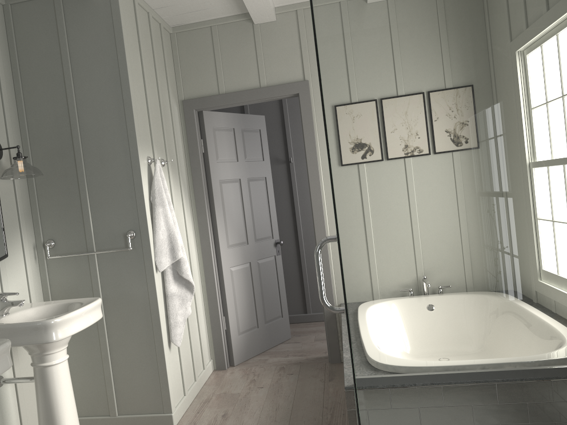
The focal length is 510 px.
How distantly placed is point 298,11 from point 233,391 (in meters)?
2.86

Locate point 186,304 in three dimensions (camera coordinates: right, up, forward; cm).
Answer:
(-63, -60, 324)

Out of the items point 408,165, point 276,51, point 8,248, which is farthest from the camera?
point 276,51

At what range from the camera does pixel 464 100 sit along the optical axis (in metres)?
1.02

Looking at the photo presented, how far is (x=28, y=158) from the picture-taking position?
3072 mm

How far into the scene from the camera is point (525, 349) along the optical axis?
1033mm

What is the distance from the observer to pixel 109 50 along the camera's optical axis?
118 inches

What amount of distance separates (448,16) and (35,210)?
2.82 meters

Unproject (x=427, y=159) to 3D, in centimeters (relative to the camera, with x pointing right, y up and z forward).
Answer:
(29, 11, 104)

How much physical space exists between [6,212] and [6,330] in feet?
2.78

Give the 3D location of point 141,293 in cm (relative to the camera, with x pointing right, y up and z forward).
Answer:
(-88, -50, 305)

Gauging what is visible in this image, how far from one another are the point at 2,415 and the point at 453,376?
8.34 ft

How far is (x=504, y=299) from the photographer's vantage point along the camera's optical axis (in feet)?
3.39

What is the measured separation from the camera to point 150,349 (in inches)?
120

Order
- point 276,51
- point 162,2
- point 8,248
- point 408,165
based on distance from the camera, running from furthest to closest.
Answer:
point 276,51 > point 162,2 > point 8,248 > point 408,165

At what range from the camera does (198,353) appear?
3.76 meters

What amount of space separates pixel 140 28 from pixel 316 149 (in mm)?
1528

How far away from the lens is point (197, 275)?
3.97m

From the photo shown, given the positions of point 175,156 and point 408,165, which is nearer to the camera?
point 408,165

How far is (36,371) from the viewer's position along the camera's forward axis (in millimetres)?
2497

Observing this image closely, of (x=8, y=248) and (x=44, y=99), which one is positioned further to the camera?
(x=44, y=99)

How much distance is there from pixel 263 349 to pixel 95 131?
94.7 inches

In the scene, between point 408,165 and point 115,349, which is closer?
point 408,165
